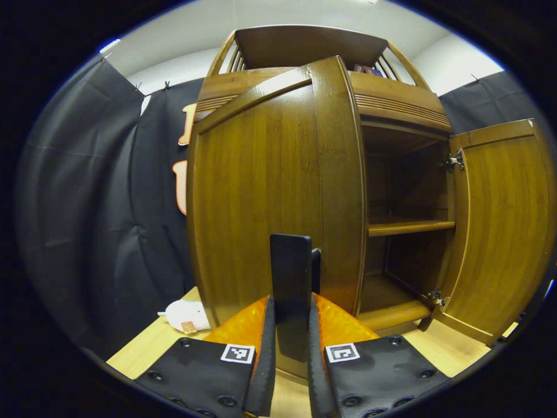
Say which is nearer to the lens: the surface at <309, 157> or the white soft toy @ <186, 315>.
The surface at <309, 157>
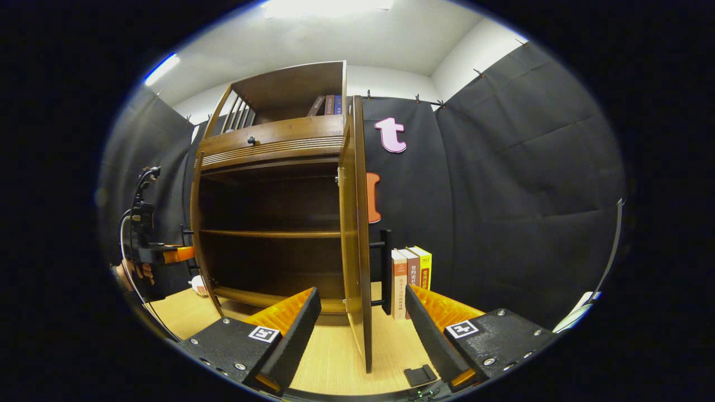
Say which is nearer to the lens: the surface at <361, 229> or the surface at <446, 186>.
The surface at <361, 229>
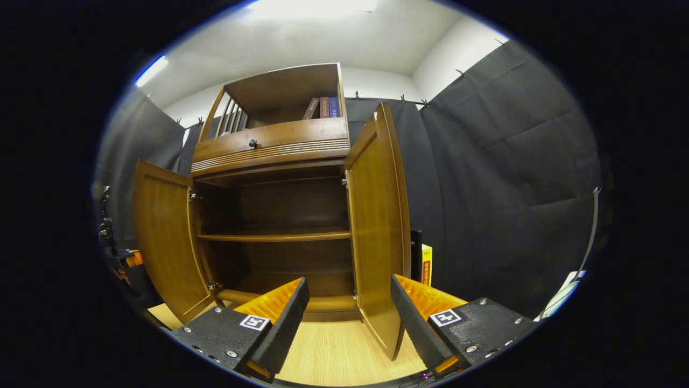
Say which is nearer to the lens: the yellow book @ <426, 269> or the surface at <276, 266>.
The yellow book @ <426, 269>
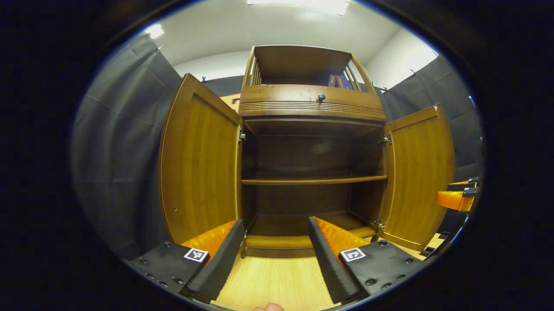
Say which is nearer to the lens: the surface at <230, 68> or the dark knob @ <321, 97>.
The dark knob @ <321, 97>
